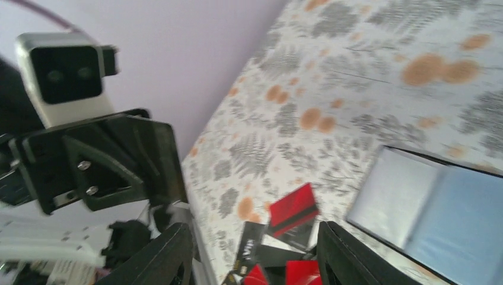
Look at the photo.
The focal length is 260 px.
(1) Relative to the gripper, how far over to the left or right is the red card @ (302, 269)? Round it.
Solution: 6 cm right.
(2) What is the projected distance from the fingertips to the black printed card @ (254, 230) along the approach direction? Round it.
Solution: Around 25 cm.
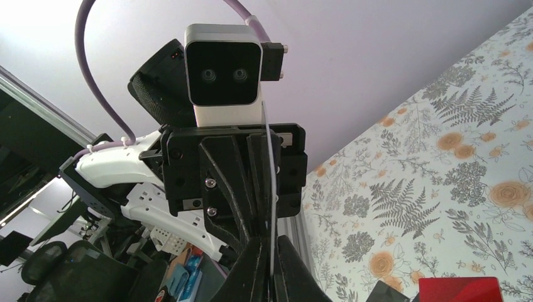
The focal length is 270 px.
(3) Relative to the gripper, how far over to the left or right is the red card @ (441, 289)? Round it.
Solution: 21 cm right.
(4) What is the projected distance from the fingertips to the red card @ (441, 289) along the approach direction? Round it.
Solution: Around 16 cm.
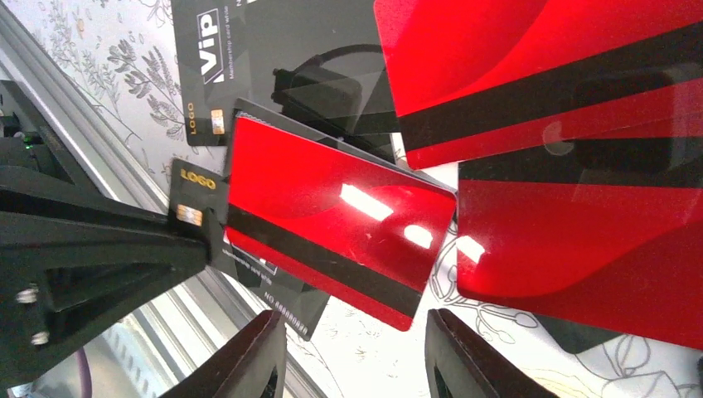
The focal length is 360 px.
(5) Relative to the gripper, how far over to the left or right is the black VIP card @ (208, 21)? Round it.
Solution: 7 cm left.
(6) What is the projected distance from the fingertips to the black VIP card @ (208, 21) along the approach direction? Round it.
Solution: Around 10 cm.
